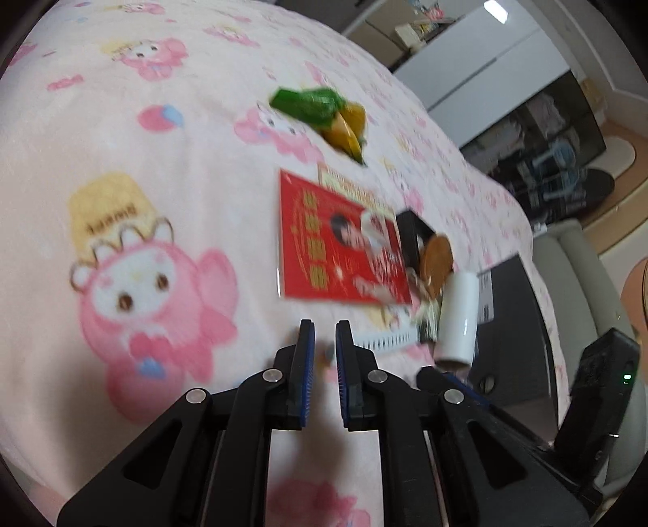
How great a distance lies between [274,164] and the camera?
16.5 centimetres

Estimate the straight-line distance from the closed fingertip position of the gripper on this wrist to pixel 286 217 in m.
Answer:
0.070

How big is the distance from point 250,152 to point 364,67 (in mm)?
765

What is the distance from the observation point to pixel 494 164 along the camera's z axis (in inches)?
61.90

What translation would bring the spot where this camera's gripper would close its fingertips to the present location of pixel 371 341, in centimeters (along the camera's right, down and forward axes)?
(3.3, 1.7, 2.8)

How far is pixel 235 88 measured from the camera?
0.173 metres

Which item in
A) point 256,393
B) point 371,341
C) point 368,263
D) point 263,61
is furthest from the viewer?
point 263,61

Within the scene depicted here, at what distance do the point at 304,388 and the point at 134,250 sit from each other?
0.086 meters

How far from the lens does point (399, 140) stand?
1.424 ft

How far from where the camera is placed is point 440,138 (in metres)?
0.769

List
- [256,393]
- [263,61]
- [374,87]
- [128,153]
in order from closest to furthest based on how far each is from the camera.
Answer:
[256,393] → [128,153] → [263,61] → [374,87]

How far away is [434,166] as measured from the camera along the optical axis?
0.523 meters

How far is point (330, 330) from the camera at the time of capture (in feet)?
0.462

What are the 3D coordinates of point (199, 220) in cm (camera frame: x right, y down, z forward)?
(-6.1, -2.2, 11.2)

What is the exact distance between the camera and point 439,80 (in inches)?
51.87

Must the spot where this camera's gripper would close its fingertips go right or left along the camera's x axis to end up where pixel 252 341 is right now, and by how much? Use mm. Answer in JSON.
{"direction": "left", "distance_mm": 31}

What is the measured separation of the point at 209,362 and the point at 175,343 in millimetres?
16

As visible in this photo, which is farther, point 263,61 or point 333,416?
point 263,61

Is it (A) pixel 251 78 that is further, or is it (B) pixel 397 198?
(B) pixel 397 198

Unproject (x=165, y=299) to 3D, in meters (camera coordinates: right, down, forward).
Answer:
(-0.064, 0.014, 0.086)

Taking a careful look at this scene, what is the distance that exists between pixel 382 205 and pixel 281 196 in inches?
5.20

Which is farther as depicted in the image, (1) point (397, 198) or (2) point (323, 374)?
(1) point (397, 198)

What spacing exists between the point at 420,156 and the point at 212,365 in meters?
0.544

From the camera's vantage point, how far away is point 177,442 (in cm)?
4.2

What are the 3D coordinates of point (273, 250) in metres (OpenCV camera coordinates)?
(-0.027, -0.008, 0.137)

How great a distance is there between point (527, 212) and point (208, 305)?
2484 mm

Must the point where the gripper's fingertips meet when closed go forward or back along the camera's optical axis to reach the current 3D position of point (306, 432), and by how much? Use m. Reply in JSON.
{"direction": "back", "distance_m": 0.028}
